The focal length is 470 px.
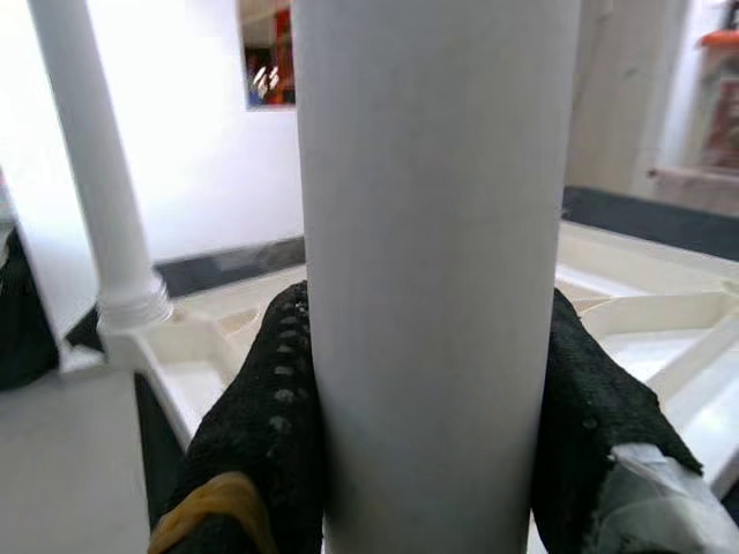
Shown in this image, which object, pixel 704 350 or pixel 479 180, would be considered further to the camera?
pixel 704 350

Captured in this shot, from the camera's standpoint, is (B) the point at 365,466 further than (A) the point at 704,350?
No

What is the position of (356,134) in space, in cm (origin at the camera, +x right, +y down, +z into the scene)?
(-0.1, -1.6, 5.3)

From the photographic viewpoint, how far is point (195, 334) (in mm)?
382

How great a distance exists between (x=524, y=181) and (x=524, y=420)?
0.030 m

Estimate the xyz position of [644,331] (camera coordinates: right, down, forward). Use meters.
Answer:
(0.258, 0.055, 0.435)

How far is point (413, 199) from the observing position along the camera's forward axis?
0.171 feet

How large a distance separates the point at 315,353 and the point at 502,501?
32 millimetres

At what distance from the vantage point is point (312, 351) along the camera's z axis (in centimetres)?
6.6

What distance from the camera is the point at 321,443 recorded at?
6.6 cm

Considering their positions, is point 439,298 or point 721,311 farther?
point 721,311

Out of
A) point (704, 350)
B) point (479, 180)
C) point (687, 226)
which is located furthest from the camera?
point (687, 226)

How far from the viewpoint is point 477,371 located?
5.5 cm

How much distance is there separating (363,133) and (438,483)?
44 millimetres

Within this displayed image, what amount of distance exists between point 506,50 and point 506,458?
49mm

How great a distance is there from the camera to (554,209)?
0.057 metres

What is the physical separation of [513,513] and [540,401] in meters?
0.017

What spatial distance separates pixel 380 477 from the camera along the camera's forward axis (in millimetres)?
62

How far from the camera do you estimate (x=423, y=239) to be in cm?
5.3

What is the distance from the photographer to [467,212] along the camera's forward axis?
0.171 ft

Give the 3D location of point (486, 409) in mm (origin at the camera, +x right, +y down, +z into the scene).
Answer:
(14, 17, 57)

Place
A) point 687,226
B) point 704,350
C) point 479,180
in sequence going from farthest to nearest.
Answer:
point 687,226 > point 704,350 > point 479,180

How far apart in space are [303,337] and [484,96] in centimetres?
4.2
